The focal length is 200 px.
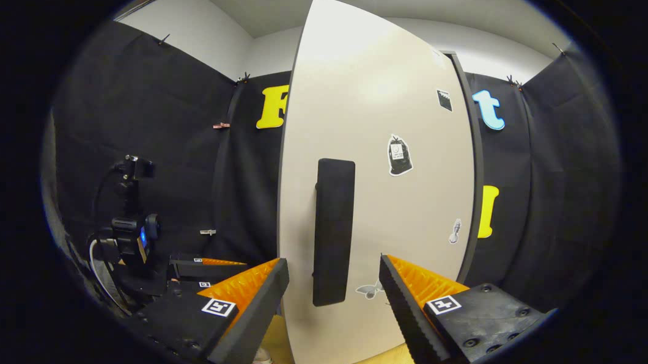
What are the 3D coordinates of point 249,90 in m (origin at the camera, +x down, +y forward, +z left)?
(-0.748, 1.216, 0.551)

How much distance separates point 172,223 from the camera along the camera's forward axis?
77.0 centimetres

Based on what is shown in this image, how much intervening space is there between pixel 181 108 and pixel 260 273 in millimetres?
1238

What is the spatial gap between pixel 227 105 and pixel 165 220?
0.986 m

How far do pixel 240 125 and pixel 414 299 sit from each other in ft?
4.442

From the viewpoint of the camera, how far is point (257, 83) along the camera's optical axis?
1.205 meters

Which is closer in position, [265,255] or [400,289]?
[400,289]

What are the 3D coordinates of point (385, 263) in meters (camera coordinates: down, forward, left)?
(0.071, 0.132, -0.046)

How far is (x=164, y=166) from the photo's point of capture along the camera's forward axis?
772 mm

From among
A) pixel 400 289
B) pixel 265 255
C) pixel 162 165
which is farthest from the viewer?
pixel 265 255

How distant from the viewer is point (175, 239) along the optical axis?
76.1cm

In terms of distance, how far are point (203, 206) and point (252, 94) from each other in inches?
36.10

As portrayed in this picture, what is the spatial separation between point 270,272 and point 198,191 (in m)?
1.096

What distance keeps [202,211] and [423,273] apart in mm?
1176

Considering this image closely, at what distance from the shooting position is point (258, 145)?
1109mm

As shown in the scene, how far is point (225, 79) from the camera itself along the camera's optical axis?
1.163 metres

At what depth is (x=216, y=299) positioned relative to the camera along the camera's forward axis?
7.5 centimetres

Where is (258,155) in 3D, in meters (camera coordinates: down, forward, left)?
(-0.174, 1.098, 0.384)

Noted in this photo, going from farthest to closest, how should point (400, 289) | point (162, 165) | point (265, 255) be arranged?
point (265, 255)
point (162, 165)
point (400, 289)

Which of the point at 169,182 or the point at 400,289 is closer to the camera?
the point at 400,289

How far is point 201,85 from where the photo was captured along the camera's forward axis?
98.3 centimetres

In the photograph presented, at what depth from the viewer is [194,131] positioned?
3.185 feet

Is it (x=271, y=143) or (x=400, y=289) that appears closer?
(x=400, y=289)
